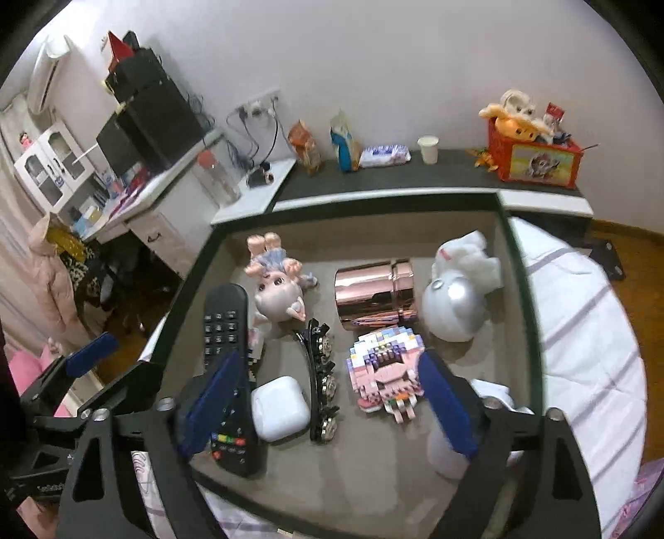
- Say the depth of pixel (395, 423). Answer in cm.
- 14.7 cm
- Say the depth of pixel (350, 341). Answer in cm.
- 19.4 cm
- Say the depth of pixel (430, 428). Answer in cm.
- 13.7 cm
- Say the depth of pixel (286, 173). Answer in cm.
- 101.0 cm
